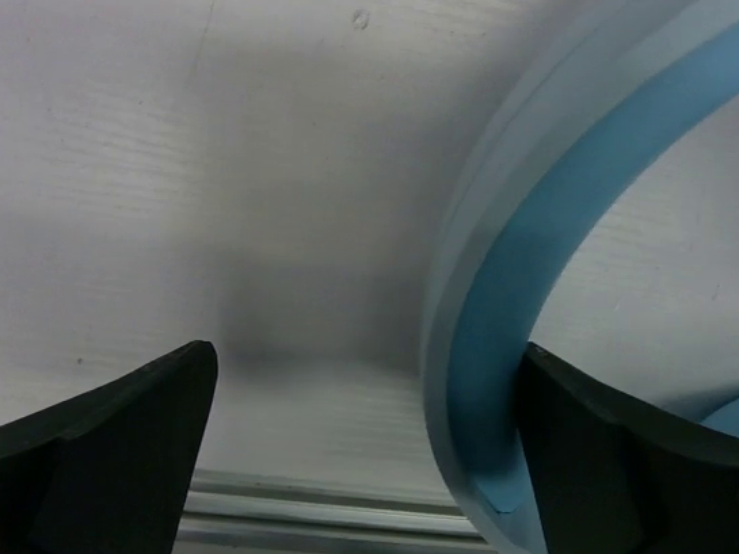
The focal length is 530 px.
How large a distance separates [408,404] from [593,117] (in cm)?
11.8

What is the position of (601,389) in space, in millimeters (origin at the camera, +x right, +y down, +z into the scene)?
(45, 22, 100)

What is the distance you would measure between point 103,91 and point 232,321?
2.77 inches

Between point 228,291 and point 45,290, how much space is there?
2.07 inches

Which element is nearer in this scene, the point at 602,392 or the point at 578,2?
the point at 602,392

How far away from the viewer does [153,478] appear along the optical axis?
0.11m

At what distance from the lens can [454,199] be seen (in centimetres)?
14.2

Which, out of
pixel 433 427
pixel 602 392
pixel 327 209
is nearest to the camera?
pixel 602 392

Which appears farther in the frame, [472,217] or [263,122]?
[263,122]

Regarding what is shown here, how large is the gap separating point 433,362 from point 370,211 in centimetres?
5.2

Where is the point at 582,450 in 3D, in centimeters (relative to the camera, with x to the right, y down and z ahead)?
(3.8, 3.1, 9.3)

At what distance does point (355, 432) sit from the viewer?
0.597 ft

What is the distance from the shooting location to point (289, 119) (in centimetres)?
13.8

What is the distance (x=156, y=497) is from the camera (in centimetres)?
11.1

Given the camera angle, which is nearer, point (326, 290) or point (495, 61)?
point (495, 61)

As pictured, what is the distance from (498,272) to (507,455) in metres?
0.06

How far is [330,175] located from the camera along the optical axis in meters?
0.14

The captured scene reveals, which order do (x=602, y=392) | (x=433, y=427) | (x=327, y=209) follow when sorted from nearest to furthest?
(x=602, y=392) → (x=433, y=427) → (x=327, y=209)

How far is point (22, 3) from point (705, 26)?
0.460ft

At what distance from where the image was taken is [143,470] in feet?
0.34

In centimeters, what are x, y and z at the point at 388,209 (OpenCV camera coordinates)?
(0.5, -1.9, 14.9)

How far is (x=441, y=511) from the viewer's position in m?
0.20

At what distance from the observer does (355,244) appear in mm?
153
